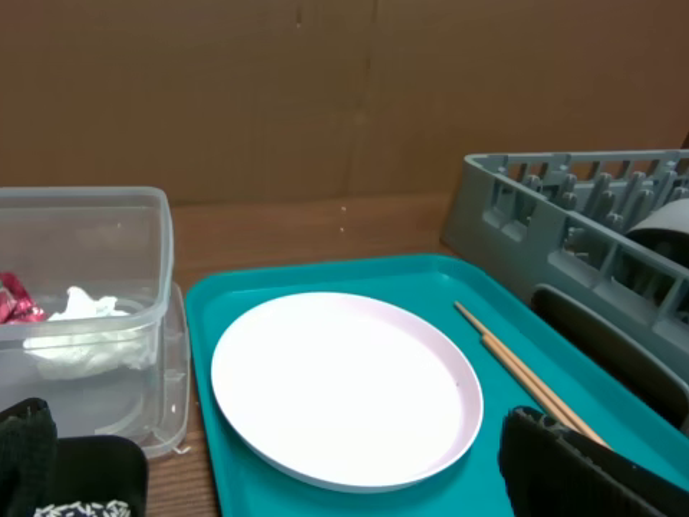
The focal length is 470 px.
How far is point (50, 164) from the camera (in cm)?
55.3
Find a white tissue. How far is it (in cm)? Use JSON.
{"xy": [116, 349], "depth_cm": 24.0}
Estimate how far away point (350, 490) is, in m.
0.258
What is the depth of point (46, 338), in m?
0.220
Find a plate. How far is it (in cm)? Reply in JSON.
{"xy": [346, 389], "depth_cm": 33.3}
